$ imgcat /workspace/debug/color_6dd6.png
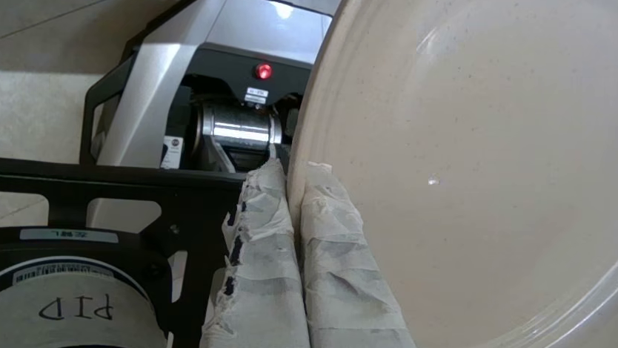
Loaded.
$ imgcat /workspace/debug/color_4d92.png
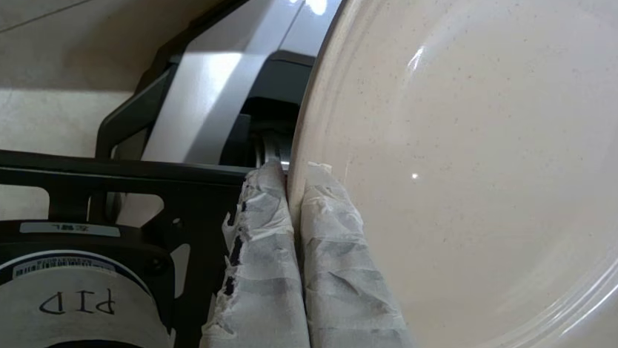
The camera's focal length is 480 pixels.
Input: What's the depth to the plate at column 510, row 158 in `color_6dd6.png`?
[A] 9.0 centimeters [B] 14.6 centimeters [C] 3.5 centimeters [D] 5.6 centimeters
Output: B
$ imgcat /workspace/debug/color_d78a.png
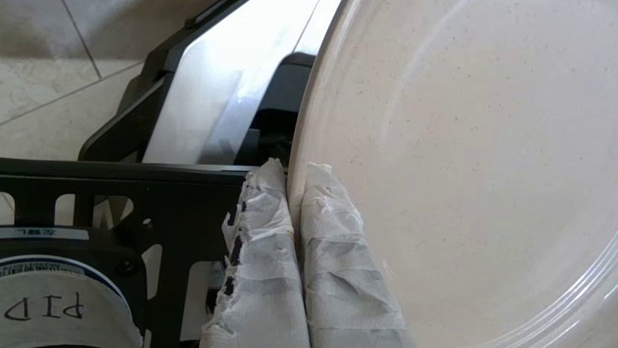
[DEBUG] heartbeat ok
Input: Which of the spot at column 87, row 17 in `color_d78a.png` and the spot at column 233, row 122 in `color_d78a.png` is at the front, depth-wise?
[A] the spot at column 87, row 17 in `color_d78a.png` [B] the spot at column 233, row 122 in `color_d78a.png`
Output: B
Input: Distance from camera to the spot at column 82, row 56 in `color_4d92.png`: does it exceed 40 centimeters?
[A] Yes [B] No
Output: A
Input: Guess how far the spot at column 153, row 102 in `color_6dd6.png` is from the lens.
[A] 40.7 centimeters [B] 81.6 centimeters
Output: B
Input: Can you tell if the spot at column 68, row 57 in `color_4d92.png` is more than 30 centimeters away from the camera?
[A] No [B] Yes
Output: B
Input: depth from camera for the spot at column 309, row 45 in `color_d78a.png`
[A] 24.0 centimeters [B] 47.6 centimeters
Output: B
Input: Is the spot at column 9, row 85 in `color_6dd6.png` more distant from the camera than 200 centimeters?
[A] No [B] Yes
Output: A
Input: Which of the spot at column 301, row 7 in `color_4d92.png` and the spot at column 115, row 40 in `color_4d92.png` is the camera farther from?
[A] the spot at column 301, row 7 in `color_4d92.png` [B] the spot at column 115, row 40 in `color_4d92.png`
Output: B
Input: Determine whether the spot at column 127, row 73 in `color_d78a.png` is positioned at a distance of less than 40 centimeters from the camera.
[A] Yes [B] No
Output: B
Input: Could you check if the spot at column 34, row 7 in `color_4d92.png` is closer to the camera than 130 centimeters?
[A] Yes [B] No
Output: A
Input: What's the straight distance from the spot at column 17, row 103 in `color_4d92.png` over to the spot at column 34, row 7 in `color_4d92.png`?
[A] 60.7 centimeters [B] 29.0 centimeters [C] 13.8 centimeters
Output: C
